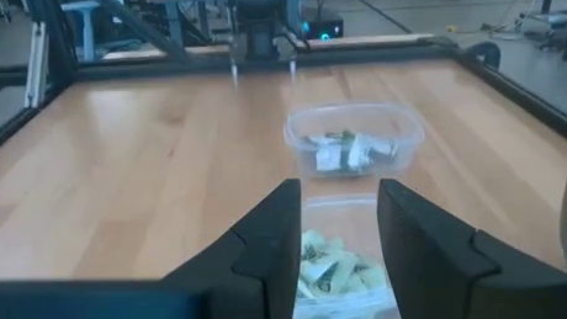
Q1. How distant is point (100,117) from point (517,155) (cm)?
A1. 55.7 centimetres

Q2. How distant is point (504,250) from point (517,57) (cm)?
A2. 369.2 centimetres

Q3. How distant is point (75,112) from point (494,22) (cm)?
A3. 368.0 centimetres

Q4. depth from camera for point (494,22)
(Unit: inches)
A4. 132.3 inches

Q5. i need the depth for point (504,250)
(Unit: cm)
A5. 6.6 centimetres

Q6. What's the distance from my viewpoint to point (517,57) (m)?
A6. 3.126 metres

